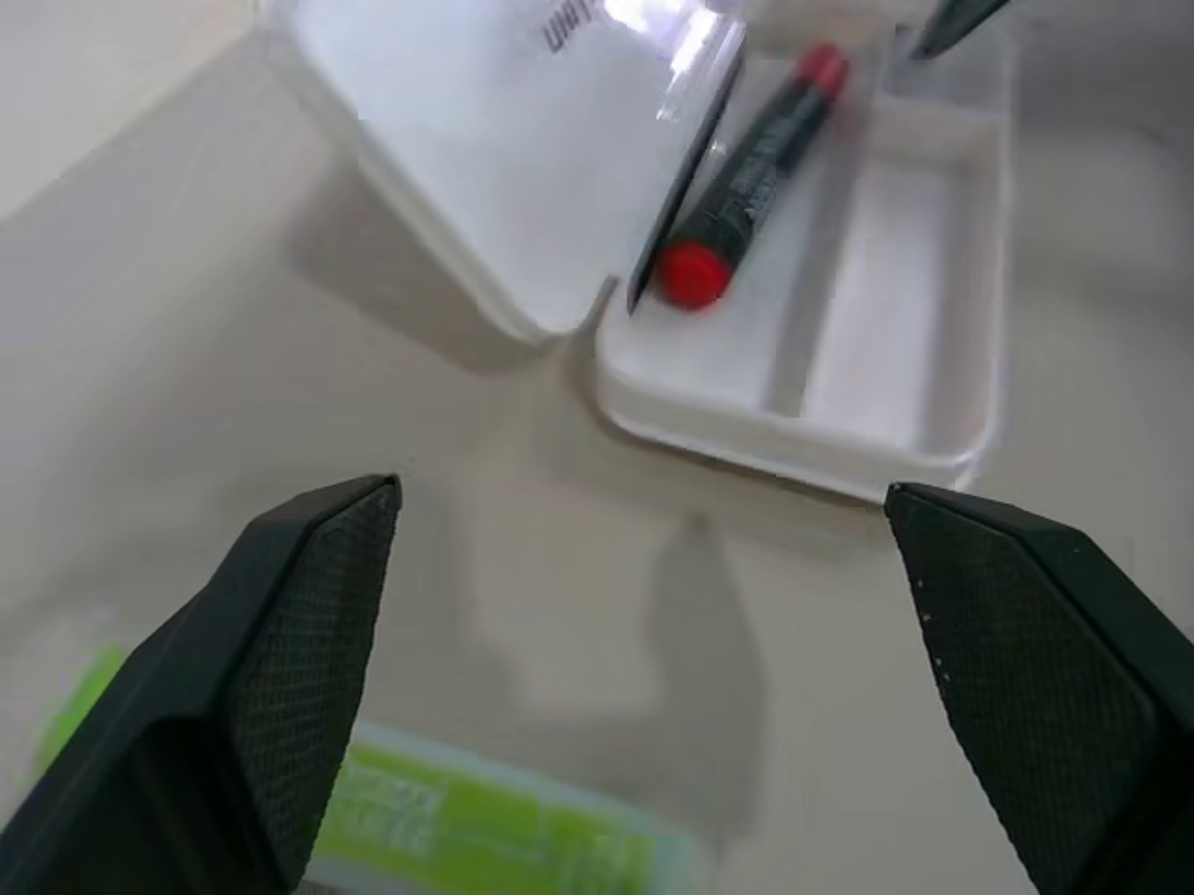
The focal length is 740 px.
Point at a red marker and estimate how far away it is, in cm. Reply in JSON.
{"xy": [702, 256], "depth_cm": 18.5}
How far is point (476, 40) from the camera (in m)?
0.16
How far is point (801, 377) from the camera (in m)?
0.18
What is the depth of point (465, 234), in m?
0.15
